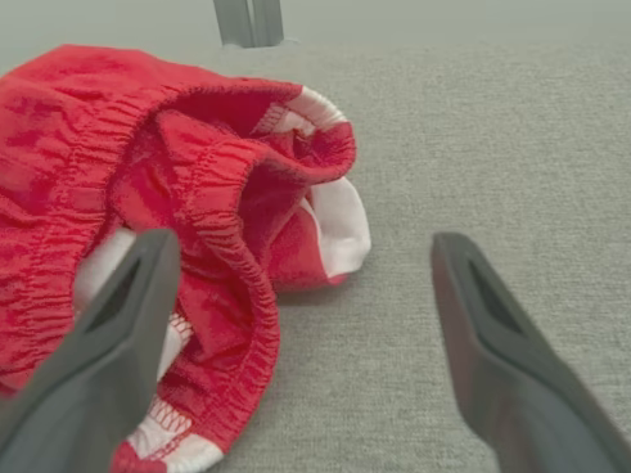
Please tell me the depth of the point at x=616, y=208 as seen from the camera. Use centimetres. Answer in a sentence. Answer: The estimated depth of the point at x=616, y=208 from the camera is 27.3 cm.
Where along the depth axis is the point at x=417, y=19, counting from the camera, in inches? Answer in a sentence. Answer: Looking through the camera, the point at x=417, y=19 is about 28.0 in away.
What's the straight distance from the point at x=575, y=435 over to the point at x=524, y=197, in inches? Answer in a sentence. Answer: Measured point to point, the point at x=575, y=435 and the point at x=524, y=197 are 8.6 in apart.
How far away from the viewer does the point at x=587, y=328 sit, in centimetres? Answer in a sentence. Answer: The camera sees the point at x=587, y=328 at a depth of 23.0 cm.
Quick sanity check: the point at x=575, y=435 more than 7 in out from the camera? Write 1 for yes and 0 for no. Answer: 0
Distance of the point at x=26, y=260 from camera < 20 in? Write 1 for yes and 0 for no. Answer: 1
